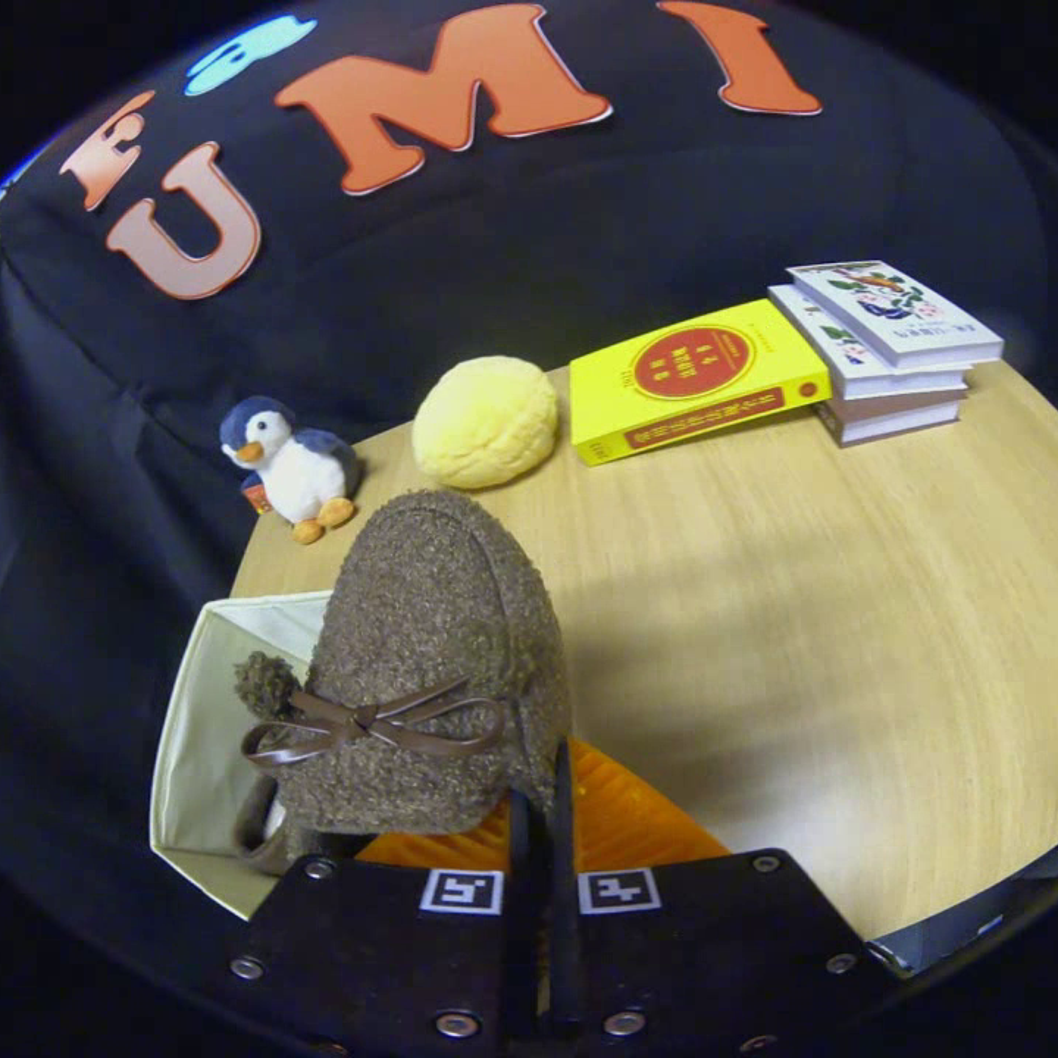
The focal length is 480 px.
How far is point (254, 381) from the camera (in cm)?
71.4
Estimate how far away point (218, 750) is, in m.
0.299
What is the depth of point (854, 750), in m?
0.244
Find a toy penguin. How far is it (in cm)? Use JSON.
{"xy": [304, 465], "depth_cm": 55.0}
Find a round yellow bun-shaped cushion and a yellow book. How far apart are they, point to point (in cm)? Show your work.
Round yellow bun-shaped cushion: pixel (488, 409), depth: about 45.1 cm
Yellow book: pixel (723, 369), depth: about 42.4 cm
Gap across the image: about 23.6 cm
Depth gap = 45.1 - 42.4 = 2.7 cm
Straight-line distance = sqrt(gap across the image^2 + depth gap^2) = sqrt(23.6^2 + 2.7^2) = 23.8 cm
